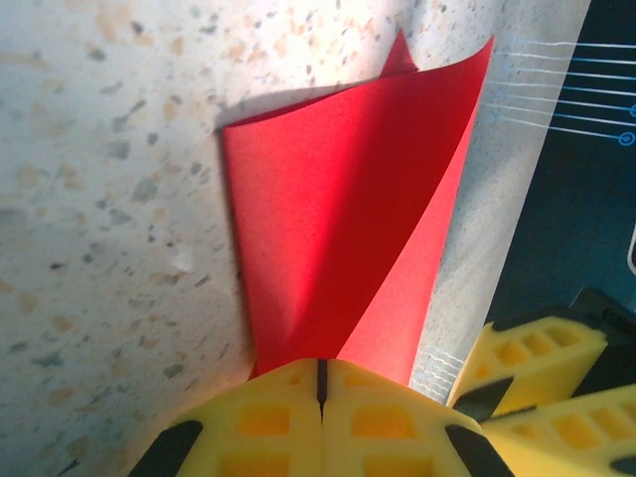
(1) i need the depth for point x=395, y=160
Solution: Roughly 3.6 in
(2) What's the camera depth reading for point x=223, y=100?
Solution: Roughly 2.4 in
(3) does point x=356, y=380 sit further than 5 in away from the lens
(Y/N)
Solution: N
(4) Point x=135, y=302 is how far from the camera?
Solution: Roughly 2.4 in
